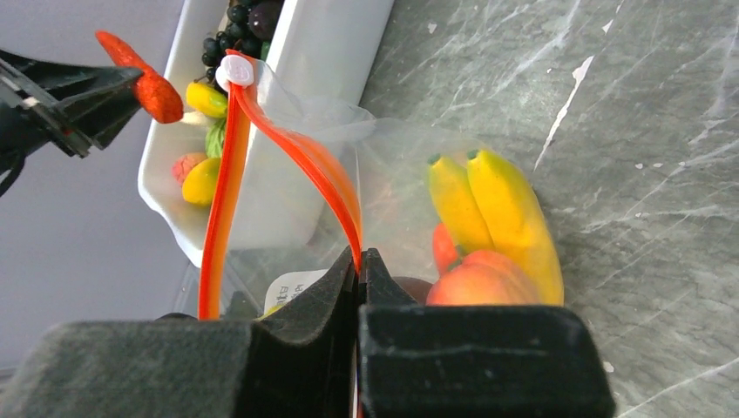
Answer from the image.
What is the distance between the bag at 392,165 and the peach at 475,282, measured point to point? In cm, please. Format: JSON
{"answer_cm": 22.9}
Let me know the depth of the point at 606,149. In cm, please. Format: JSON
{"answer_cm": 28.7}
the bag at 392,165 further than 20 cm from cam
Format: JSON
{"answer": true}
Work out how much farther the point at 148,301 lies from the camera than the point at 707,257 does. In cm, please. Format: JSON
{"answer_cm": 49.0}
